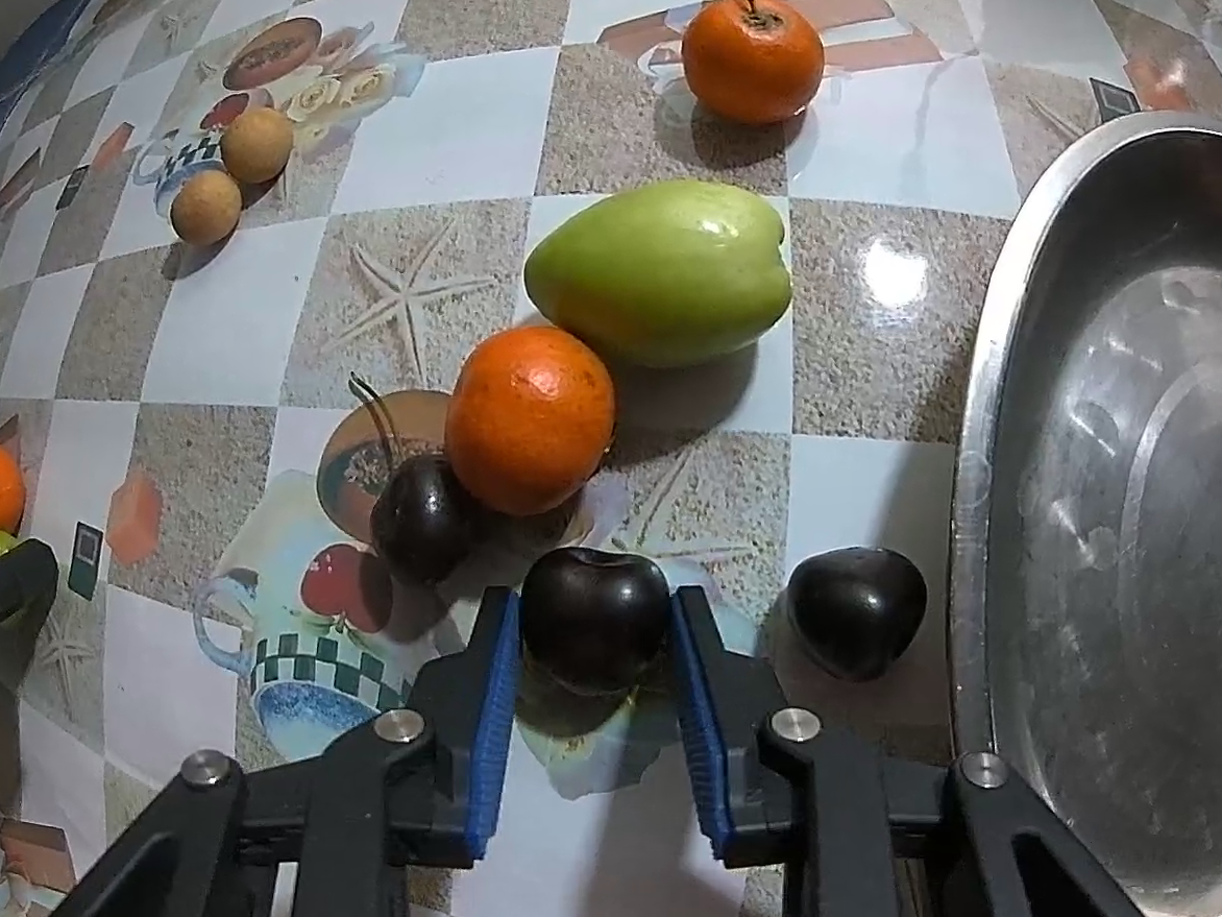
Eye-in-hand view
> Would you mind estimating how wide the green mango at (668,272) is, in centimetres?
5.0 centimetres.
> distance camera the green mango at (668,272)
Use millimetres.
114 millimetres.
